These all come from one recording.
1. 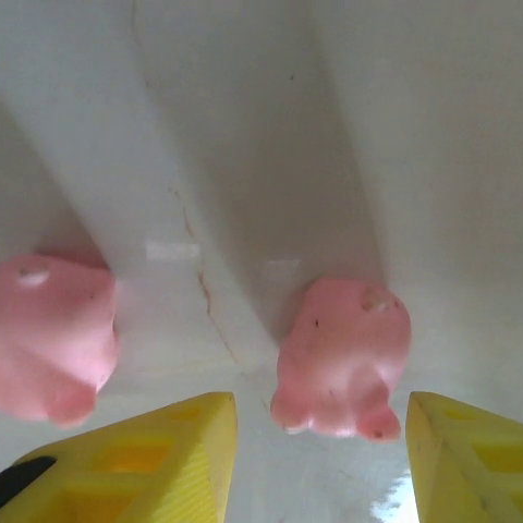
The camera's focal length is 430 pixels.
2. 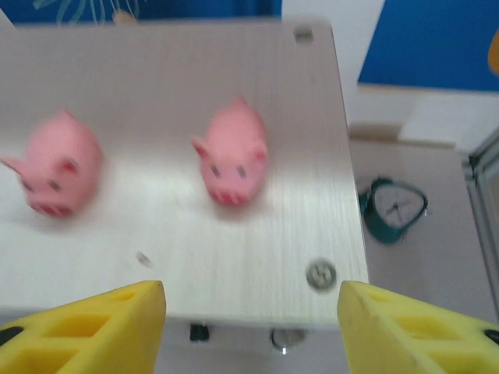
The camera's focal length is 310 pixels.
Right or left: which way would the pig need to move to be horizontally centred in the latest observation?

right

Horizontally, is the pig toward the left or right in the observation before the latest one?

right

